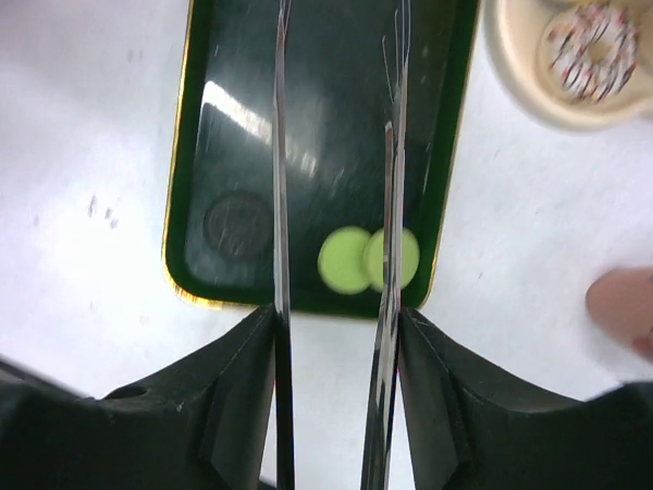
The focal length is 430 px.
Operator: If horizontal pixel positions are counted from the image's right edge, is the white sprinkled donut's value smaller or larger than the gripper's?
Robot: smaller
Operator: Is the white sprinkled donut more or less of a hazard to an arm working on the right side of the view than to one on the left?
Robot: more
